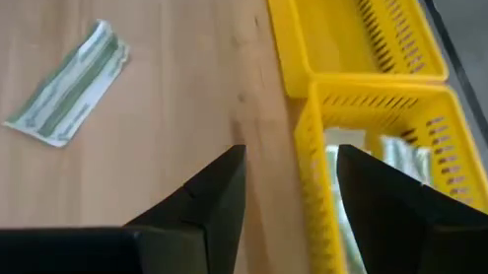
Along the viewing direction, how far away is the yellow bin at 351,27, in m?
0.298 m or so.
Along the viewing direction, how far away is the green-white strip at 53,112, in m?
0.190 m or so.
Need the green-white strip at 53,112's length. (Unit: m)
Approximately 0.081 m.
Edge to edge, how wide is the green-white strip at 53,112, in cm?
3.4 cm
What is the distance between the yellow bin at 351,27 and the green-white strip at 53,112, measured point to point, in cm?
approx 24.6 cm
